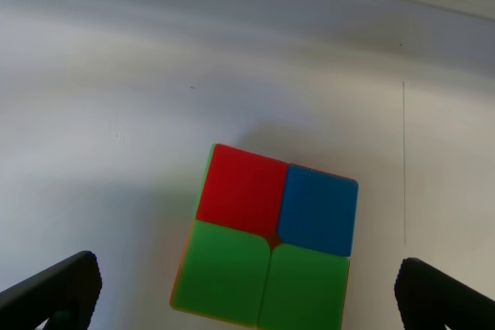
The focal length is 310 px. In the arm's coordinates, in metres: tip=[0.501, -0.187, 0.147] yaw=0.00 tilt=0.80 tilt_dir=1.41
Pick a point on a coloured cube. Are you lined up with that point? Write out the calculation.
Coloured cube: pixel (269, 241)
Spot straight below the gripper: (249, 260)
Gap right in the picture ≈ 0.006 m
Gap up in the picture ≈ 0.005 m
Picture right, in the arm's axes = (cos(yaw), sin(yaw)) = (cos(0.00), sin(0.00)) = (1.000, 0.000)
Picture up, in the arm's axes = (-sin(yaw), cos(yaw)) = (0.000, 1.000)
Move = gap right * picture right + gap up * picture up = 0.006 * (1.000, 0.000) + 0.005 * (0.000, 1.000) = (0.006, 0.005) m
Goal = tip + move = (0.501, -0.187) + (0.006, 0.005) = (0.507, -0.182) m
Distance to move = sqrt(0.006^2 + 0.005^2) = 0.008 m
Lined up (within 0.02 m)? 0.008 < 0.02, so yes
